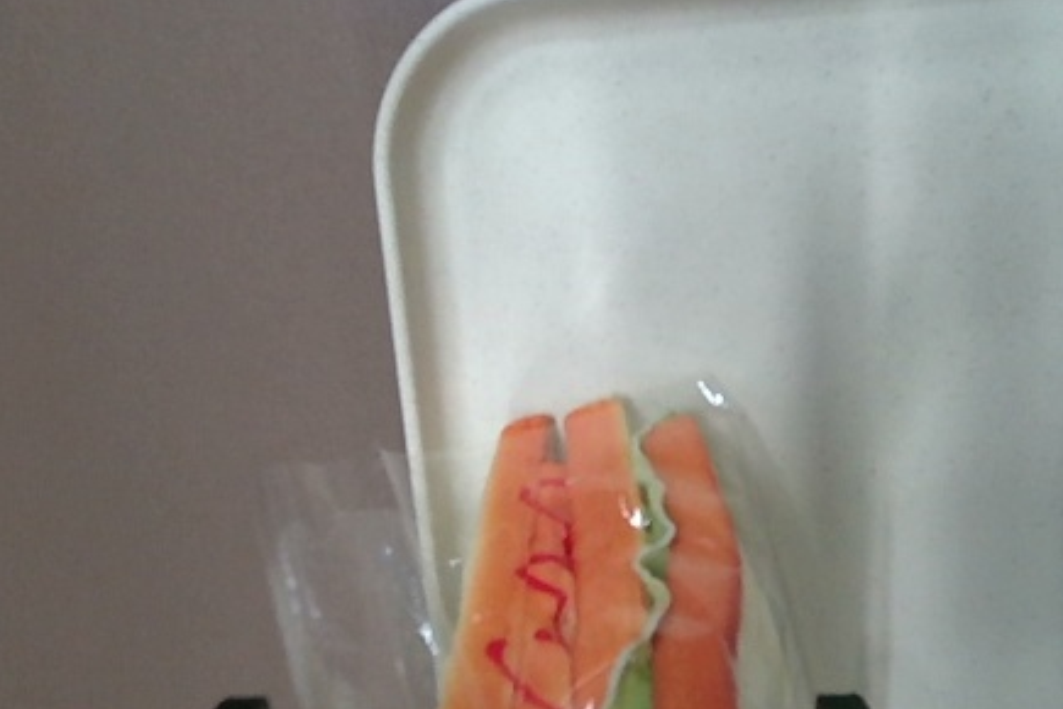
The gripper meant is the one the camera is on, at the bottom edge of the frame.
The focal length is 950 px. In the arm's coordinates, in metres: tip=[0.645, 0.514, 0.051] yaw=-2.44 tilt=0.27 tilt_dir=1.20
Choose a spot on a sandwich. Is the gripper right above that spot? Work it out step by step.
Sandwich: pixel (590, 700)
Going straight down, the gripper lands at: (552, 706)
Error right in the image ≈ 0.010 m
Error up in the image ≈ 0.011 m
Image right, in the arm's axes = (cos(yaw), sin(yaw)) = (cos(-2.44), sin(-2.44)) = (-0.764, -0.645)
Image up, in the arm's axes = (-sin(yaw), cos(yaw)) = (0.645, -0.764)
Move = error right · image right + error up · image up = 0.010 · (-0.764, -0.645) + 0.011 · (0.645, -0.764) = (-0.001, -0.015) m
New position = tip + move = (0.645, 0.514) + (-0.001, -0.015) = (0.644, 0.499) m
Length of the move = √((-0.001)² + (-0.015)²) = 0.015 m
Lined up (within 0.02 m)? 0.015 < 0.02, so yes
